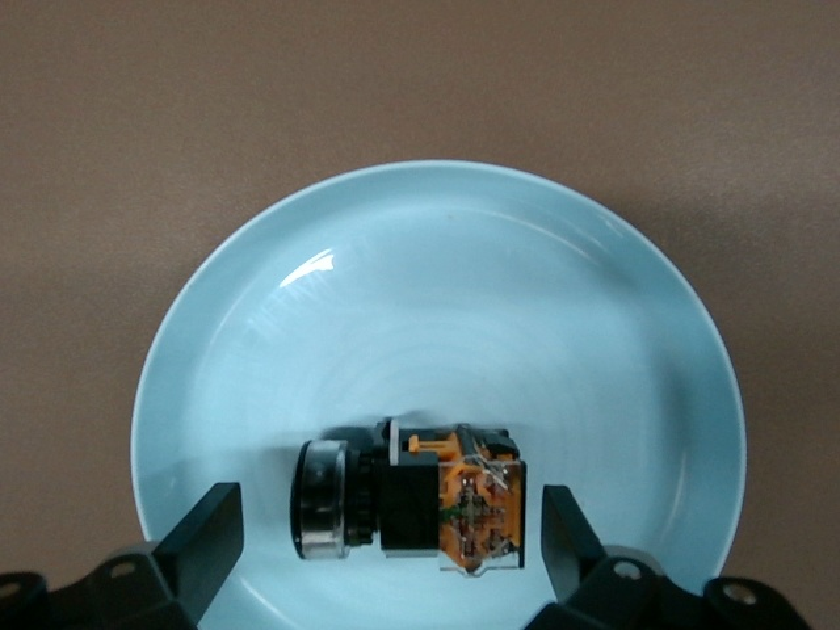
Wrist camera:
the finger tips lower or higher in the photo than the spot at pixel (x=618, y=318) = lower
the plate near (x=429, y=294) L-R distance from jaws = right 12 mm
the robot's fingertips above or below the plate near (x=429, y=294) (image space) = below
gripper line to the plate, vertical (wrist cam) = up 71 mm
